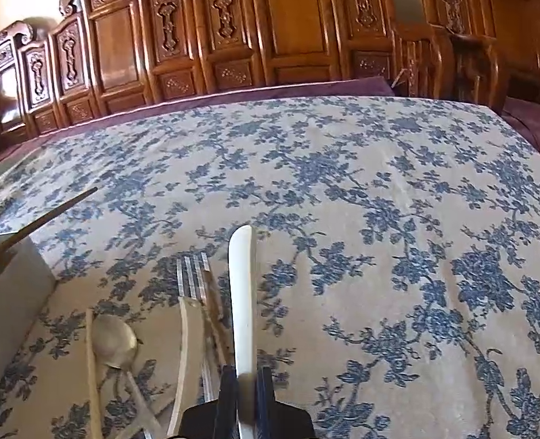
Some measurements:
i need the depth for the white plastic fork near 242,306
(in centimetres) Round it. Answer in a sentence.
That's 13cm.
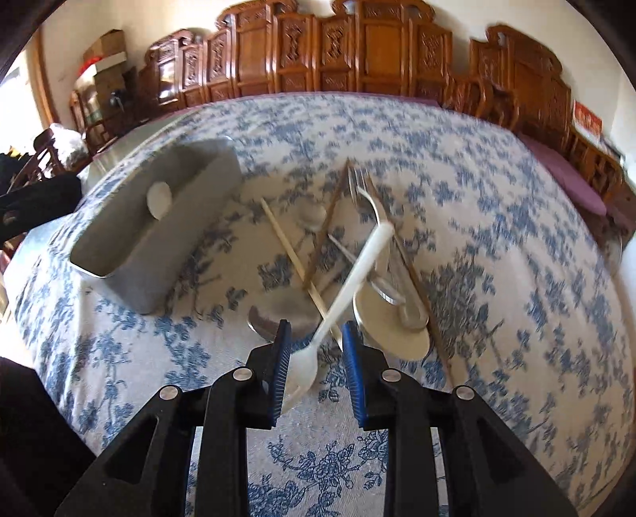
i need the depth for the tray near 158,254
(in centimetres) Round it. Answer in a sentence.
That's 16cm.
